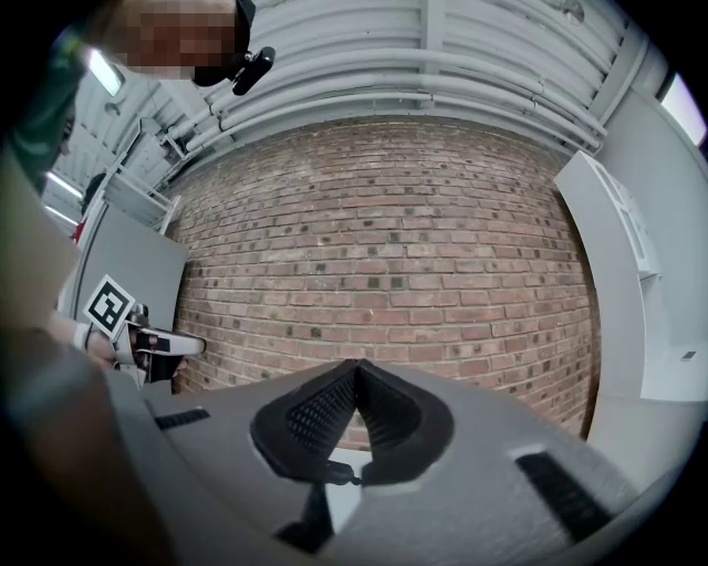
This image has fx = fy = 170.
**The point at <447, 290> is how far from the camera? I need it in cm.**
53.3 cm.

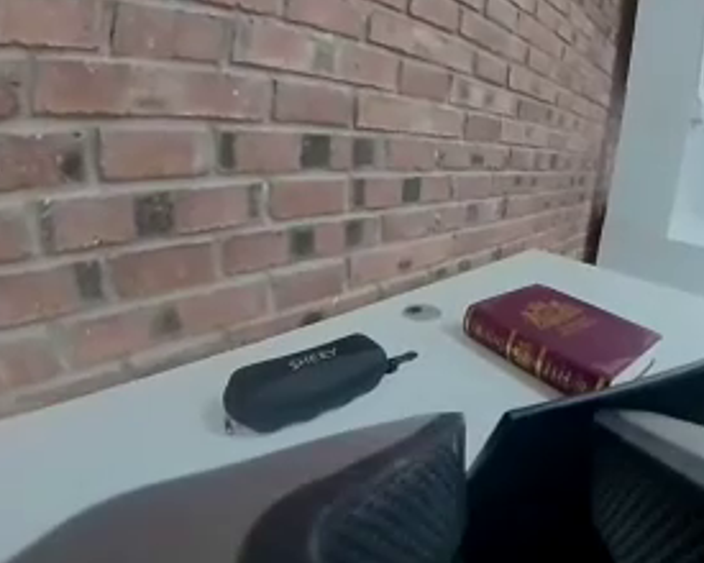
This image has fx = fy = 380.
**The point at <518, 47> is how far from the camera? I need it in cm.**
65.3 cm.

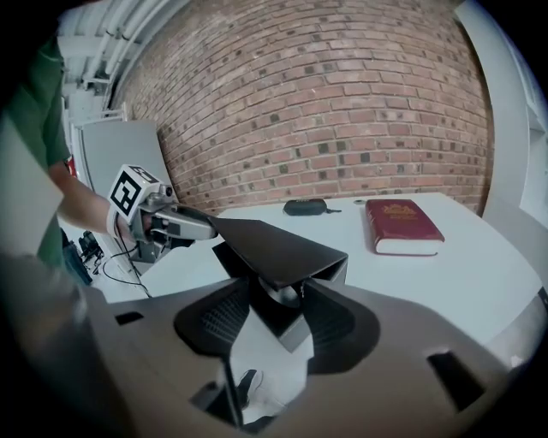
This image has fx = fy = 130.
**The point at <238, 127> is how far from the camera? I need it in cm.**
55.0 cm.

